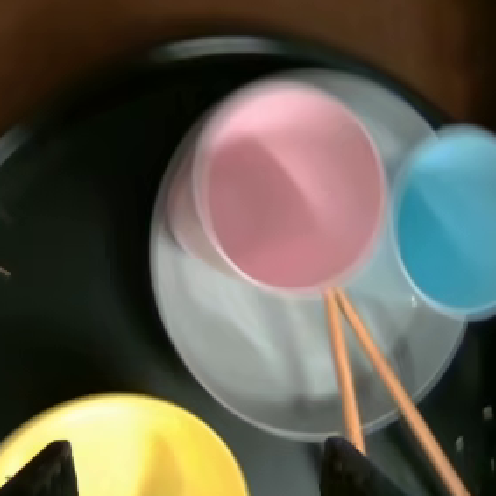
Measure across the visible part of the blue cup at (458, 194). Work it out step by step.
Real size ≈ 7.9 cm
Opposite edges: (442, 130), (489, 315)
Size in the image = sqrt((489 - 442)^2 + (315 - 130)^2) = 191 px
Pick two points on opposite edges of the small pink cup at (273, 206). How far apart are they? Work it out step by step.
Real size ≈ 7.6 cm
Opposite edges: (239, 276), (329, 96)
Size in the image = sqrt((329 - 239)^2 + (276 - 96)^2) = 201 px
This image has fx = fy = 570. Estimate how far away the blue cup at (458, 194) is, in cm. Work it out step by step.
Depth = focal length * real size / size in the image = 570 * 7.9 / 191 = 23.6 cm
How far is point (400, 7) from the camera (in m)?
0.34
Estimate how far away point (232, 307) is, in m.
0.29
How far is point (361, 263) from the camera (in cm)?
21.3
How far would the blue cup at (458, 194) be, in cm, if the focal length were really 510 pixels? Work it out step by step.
Depth = focal length * real size / size in the image = 510 * 7.9 / 191 = 21.1 cm
